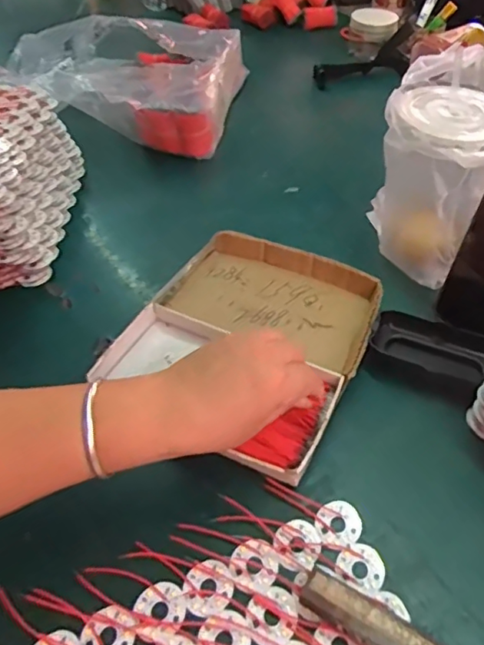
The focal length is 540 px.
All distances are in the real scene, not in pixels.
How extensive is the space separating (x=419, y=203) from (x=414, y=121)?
0.086 m

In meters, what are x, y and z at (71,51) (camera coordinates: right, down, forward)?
(-0.273, -0.435, 0.854)

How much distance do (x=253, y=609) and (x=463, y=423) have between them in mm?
203

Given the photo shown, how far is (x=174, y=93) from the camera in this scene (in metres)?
0.670

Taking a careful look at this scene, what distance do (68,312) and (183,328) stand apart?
0.382 ft

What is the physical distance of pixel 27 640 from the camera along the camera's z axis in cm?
37.5

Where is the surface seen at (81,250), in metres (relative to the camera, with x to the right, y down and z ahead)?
(-0.174, -0.082, 0.615)

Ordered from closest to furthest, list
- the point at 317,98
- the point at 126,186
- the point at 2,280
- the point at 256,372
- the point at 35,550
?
the point at 256,372 → the point at 35,550 → the point at 2,280 → the point at 126,186 → the point at 317,98

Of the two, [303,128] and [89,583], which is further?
[303,128]

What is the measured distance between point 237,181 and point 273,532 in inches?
16.80

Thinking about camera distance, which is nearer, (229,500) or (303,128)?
(229,500)

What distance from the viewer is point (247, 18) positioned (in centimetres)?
97.4

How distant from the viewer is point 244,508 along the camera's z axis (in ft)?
1.324

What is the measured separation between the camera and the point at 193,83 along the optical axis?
2.261 feet

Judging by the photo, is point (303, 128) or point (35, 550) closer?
point (35, 550)

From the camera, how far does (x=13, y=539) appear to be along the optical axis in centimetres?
41.0

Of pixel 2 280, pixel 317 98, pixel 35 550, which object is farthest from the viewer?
pixel 317 98

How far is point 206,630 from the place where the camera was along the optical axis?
0.362m

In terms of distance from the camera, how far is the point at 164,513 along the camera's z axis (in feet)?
1.326

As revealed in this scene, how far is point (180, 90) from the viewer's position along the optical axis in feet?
2.217

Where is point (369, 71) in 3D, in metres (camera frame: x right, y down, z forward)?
(0.212, -0.420, 0.842)

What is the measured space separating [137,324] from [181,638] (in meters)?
0.239

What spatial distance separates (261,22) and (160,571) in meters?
0.927
